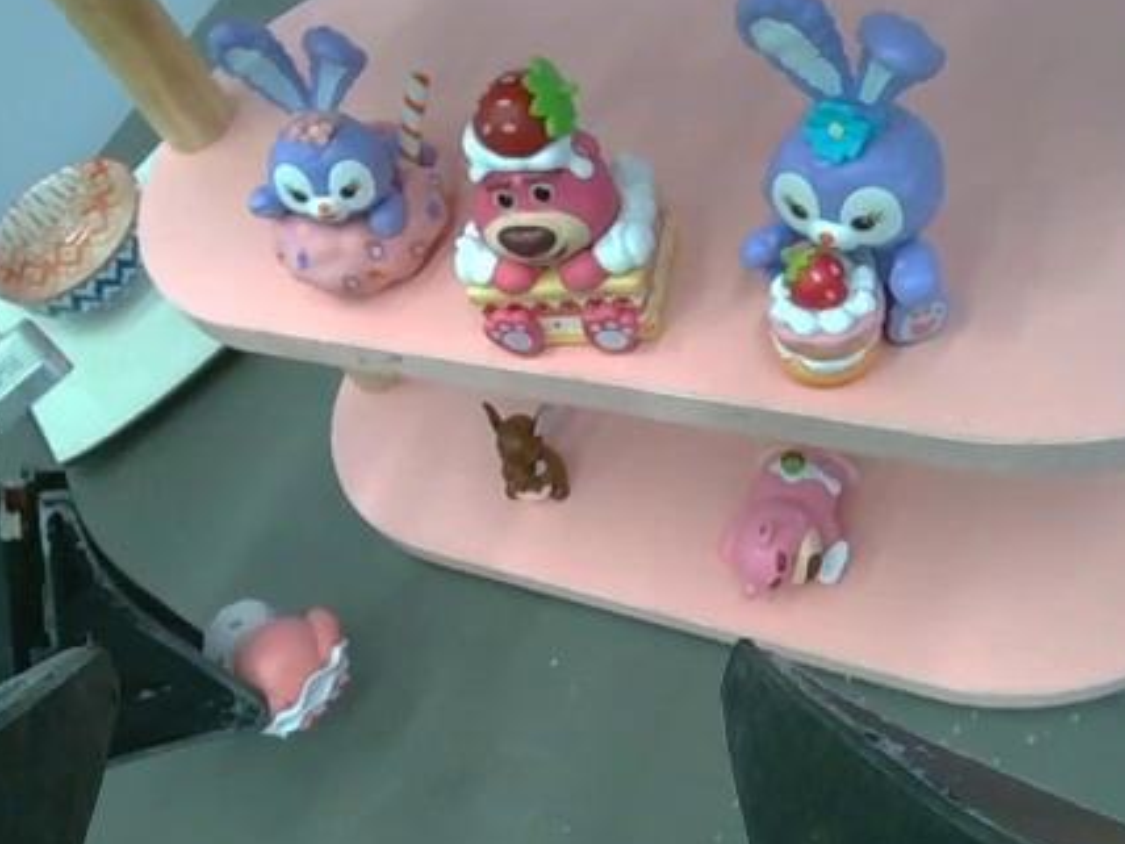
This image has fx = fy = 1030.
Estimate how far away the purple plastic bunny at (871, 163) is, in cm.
20.5
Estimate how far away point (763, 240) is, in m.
0.239
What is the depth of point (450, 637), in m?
0.476
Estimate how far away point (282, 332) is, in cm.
32.2
